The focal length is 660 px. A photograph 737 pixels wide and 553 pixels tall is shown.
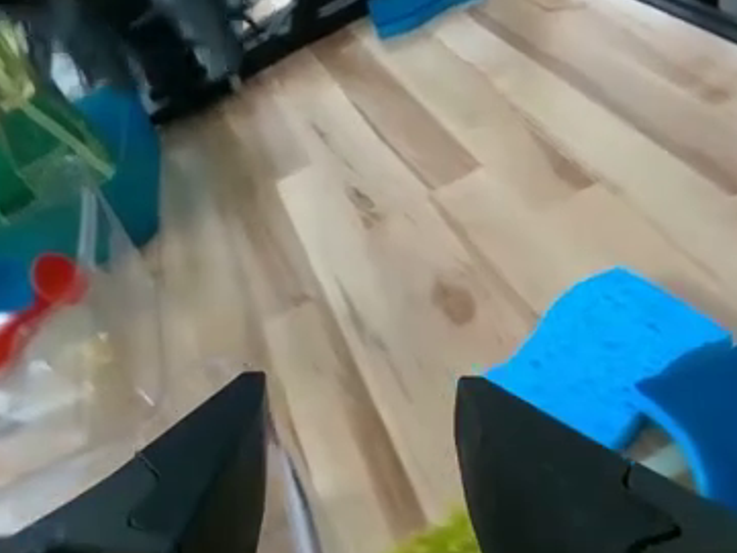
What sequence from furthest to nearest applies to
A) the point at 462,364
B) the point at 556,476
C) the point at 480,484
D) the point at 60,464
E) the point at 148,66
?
the point at 148,66
the point at 60,464
the point at 462,364
the point at 480,484
the point at 556,476

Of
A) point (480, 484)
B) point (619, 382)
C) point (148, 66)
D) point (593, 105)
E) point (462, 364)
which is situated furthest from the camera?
point (148, 66)

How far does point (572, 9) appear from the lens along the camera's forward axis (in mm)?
571

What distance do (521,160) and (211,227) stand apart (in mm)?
239

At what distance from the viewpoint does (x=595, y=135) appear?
447 mm

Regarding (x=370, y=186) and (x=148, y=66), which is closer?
(x=370, y=186)

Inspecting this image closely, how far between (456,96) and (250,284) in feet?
0.74

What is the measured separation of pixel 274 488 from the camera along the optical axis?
0.33 meters

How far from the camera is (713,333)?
0.989 ft

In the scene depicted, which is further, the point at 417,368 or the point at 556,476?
the point at 417,368

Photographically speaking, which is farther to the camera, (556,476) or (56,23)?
(56,23)

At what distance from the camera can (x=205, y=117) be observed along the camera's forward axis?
2.168ft

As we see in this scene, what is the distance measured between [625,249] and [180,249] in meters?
0.32

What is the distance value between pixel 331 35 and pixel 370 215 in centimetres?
31.3

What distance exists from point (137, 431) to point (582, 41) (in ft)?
1.43

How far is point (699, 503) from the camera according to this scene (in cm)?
6.8

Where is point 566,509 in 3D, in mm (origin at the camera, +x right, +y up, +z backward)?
(21, -25, -71)

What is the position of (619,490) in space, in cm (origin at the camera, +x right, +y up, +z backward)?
(2.6, -2.2, -6.9)

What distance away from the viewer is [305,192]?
0.51m

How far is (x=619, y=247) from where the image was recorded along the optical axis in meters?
0.37

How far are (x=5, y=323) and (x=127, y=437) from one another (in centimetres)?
10.3

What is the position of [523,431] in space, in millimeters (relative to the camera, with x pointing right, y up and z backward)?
(19, -20, -85)

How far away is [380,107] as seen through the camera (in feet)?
1.84
